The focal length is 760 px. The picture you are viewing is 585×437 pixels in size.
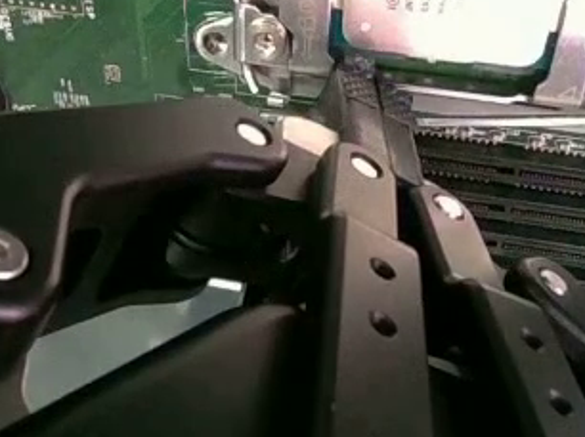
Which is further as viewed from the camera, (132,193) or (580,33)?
(580,33)

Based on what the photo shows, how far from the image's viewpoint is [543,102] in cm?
14.7

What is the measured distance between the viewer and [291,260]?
10.9 centimetres

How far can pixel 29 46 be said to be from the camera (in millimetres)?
174

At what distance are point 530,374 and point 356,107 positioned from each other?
0.208 feet

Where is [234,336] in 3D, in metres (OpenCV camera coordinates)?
(-0.006, 0.013, 0.082)

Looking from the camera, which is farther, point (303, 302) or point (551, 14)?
point (551, 14)

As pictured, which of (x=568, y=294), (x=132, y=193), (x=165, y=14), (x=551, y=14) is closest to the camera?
(x=132, y=193)

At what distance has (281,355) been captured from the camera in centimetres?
8.3

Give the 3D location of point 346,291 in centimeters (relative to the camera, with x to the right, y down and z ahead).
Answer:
(0.6, 0.8, 8.5)

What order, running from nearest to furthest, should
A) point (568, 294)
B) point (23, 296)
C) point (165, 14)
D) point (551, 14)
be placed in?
point (23, 296)
point (568, 294)
point (551, 14)
point (165, 14)

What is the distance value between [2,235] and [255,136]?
46 millimetres

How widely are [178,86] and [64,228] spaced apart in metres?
0.097

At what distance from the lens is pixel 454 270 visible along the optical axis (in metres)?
0.106

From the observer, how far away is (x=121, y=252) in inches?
3.94

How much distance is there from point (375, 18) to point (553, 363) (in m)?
0.077

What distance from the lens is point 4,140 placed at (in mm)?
86

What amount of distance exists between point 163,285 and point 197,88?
0.073 metres

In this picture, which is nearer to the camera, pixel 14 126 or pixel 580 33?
pixel 14 126

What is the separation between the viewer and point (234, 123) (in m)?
0.111

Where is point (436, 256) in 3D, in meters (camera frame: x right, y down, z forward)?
(0.021, 0.005, 0.109)

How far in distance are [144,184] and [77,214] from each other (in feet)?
0.035

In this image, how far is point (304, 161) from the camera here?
0.120 m
